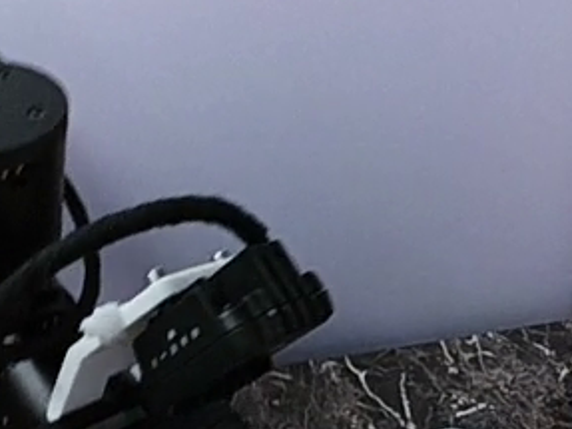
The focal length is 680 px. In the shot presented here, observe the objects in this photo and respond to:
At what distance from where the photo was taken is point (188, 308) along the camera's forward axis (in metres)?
0.165

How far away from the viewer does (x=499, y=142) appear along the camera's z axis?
2.515 ft

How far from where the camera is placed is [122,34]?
0.633 metres

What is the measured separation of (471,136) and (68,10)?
45.2 centimetres

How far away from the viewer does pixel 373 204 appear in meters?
0.758

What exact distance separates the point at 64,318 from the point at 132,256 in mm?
480

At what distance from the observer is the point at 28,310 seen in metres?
0.228

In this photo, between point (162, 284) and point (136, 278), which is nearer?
point (162, 284)

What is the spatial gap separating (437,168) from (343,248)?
14.0 cm

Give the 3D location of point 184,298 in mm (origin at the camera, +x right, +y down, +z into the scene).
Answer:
(-25, 20, 166)

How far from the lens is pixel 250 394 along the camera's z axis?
27.86 inches

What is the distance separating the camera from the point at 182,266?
2.399 feet

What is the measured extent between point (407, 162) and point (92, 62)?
0.352m

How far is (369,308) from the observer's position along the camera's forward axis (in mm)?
804

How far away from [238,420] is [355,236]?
55.2 cm

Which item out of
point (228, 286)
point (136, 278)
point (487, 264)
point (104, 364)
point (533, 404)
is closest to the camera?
point (228, 286)

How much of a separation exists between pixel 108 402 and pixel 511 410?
557 mm

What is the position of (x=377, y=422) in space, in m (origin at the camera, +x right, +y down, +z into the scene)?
(0.090, 0.207, 0.657)

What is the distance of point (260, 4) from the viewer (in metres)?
0.652

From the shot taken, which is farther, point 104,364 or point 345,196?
point 345,196

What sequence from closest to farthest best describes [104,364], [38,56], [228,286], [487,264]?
[228,286]
[104,364]
[38,56]
[487,264]

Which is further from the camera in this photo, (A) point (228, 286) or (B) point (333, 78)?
(B) point (333, 78)

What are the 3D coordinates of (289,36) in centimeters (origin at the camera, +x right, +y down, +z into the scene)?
(0.1, -17.7, 67.0)
